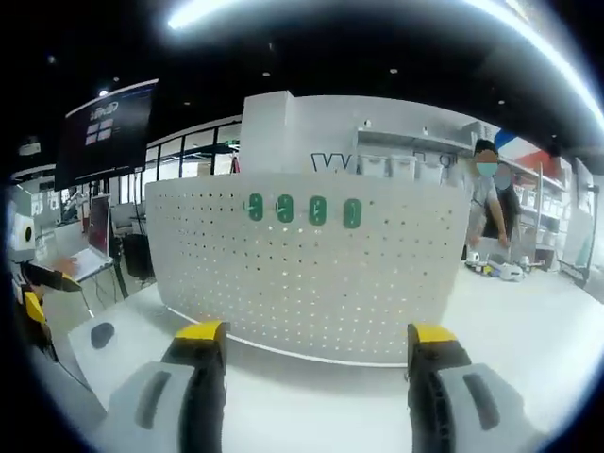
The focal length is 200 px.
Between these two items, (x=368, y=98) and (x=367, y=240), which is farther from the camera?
(x=368, y=98)

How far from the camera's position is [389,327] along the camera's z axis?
0.314m

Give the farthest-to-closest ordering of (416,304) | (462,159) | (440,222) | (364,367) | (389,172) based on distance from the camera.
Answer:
(462,159) > (389,172) > (364,367) > (416,304) > (440,222)

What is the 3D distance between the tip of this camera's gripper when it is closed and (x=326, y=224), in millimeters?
184

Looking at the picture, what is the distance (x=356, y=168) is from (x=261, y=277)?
1.949 metres

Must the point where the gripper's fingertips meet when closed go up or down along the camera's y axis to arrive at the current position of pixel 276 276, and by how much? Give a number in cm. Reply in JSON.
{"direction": "down", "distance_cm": 2.4}

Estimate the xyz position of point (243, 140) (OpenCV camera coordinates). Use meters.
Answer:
(-1.072, -1.378, 2.651)

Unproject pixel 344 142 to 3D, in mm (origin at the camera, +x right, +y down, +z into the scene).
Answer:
(432, -1243, 2590)

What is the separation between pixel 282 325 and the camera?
1.174 ft

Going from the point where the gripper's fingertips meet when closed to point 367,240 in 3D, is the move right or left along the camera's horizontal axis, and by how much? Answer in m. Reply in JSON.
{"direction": "right", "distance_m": 0.068}

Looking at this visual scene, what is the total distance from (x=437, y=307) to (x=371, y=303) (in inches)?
4.95

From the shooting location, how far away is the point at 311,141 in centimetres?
267.6

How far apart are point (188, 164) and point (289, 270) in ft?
16.029

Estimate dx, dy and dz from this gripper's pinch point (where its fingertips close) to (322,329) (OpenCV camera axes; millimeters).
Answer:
(4, 128, 214)

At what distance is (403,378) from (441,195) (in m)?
0.356

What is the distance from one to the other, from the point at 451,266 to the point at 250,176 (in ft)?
1.197

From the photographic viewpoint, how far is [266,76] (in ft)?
6.737

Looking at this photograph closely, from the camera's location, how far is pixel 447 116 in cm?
209.7

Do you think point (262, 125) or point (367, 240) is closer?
point (367, 240)

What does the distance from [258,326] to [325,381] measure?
179 millimetres

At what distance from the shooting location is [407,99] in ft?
7.184

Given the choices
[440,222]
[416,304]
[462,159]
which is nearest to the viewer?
[440,222]

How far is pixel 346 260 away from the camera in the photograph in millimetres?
304

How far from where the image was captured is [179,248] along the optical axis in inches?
14.96

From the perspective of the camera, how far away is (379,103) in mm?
2321

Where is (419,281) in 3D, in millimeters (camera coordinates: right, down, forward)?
(172, 82, 287)

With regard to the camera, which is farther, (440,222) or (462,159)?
(462,159)
